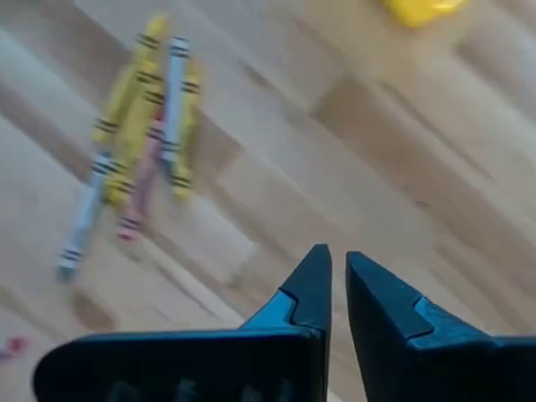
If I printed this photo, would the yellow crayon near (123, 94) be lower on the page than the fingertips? no
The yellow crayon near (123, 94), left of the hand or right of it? left
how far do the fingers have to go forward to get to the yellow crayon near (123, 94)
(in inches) 5.7 in
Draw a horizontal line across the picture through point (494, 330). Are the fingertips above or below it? above
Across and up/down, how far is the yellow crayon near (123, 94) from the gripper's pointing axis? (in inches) left 5.2 in, up 1.5 in
